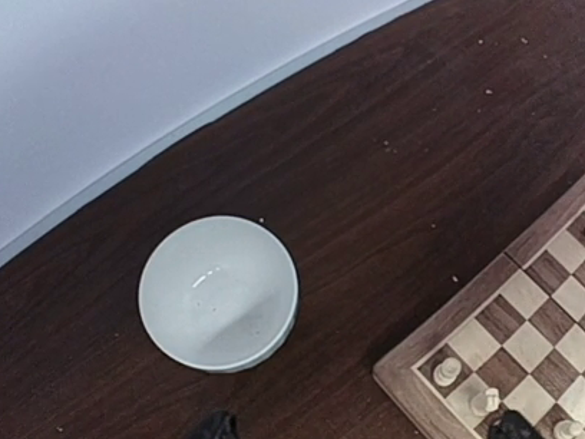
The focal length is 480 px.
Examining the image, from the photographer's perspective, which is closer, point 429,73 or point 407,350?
point 407,350

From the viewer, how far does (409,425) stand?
33.5 centimetres

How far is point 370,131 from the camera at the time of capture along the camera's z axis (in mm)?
474

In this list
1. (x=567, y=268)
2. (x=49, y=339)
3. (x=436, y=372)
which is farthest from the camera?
(x=49, y=339)

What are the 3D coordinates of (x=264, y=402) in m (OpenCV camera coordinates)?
(-0.024, 0.142, 0.360)

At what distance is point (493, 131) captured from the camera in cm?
45.6

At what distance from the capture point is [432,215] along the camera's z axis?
41.9 centimetres

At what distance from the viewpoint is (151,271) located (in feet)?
1.180

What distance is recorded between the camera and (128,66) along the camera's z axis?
432 mm

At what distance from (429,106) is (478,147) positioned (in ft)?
0.228

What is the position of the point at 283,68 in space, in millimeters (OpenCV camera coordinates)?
(-13, -172, 535)

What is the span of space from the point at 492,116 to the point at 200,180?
1.006 feet

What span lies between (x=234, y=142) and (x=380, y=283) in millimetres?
208

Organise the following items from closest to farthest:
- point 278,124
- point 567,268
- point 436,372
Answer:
point 436,372 < point 567,268 < point 278,124

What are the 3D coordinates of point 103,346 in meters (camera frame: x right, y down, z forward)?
(-0.168, 0.112, 0.399)

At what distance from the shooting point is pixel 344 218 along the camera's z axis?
1.407 ft

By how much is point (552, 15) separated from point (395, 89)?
272 millimetres

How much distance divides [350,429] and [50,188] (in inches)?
14.72

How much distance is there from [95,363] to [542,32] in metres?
0.624

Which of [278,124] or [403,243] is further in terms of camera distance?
[278,124]

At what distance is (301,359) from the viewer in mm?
373

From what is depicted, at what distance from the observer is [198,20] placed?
44.1 centimetres

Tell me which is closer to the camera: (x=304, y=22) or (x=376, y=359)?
(x=376, y=359)
